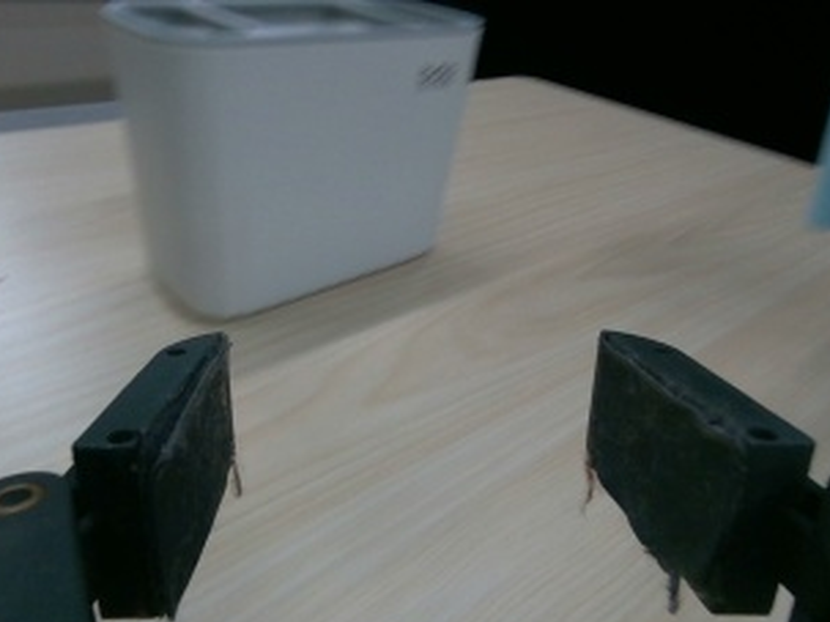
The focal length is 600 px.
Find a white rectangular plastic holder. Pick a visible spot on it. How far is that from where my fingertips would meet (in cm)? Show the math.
Where the fingertips would meet: at (417, 368), depth ≈ 11.4 cm
White rectangular plastic holder: at (291, 100), depth ≈ 21.1 cm
Ahead = object depth - fingertip depth = 21.1 - 11.4 = 9.7 cm
Right of the fingertips ≈ -3.6 cm
Down from the fingertips ≈ -8.9 cm
Straight-line distance = sqrt(ahead^2 + right^2 + down^2) = sqrt(9.7^2 + (-3.6)^2 + (-8.9)^2) = 13.6 cm
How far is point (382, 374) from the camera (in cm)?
23.6
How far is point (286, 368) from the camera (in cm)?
23.4
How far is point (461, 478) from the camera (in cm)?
19.6
